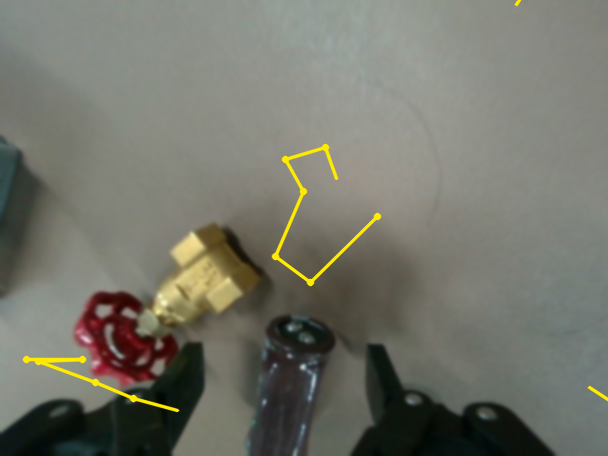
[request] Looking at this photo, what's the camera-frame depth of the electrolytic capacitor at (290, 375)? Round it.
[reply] Roughly 6 inches from the viewpoint.
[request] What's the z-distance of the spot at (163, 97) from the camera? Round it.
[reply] The camera is 7 inches from the spot at (163, 97).
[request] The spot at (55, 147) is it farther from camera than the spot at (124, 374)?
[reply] Yes
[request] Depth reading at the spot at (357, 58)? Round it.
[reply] Depth: 6 inches.
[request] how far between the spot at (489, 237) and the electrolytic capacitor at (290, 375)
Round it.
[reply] It's about 4 inches.
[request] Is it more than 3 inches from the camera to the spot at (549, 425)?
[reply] Yes
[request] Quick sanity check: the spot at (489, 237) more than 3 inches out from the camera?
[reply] Yes
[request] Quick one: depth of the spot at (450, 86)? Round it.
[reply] About 5 inches.
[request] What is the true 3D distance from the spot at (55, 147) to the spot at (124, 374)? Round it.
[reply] Around 5 inches.
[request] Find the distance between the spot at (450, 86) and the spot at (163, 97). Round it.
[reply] Roughly 5 inches.
